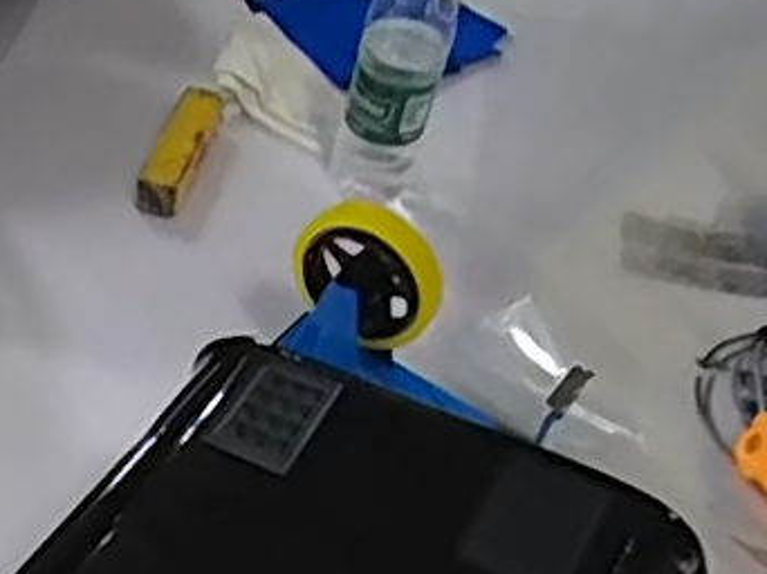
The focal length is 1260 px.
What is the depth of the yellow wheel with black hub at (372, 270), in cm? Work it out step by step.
Edge pixels: (308, 224), (432, 321)
Physical span ≈ 9.6 cm
Span in the image = √((432 − 308)² + (321 − 224)²) = 157 px
Depth = focal length × physical span ÷ span in the image = 1260 × 9.6 ÷ 157 = 77.0 cm
